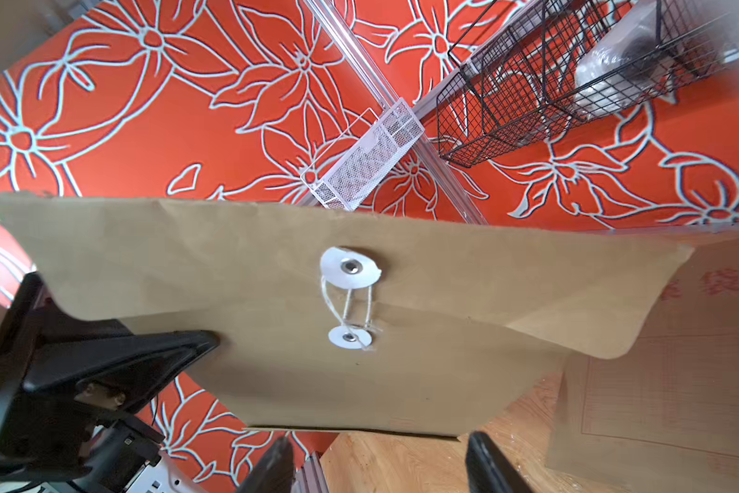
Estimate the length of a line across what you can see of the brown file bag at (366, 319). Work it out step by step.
Real size ≈ 22.3 cm
Opposite edges: (58, 305), (638, 333)
Size in the image = √((638 - 58)² + (333 - 305)²) = 581 px
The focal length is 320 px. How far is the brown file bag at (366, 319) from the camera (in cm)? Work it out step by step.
Depth = focal length × real size / size in the image = 320 × 22.3 / 581 = 12.3 cm
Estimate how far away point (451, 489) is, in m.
0.474
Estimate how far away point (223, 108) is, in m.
0.686
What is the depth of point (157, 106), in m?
0.641
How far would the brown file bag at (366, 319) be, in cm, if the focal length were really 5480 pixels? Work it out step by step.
Depth = focal length × real size / size in the image = 5480 × 22.3 / 581 = 210.3 cm
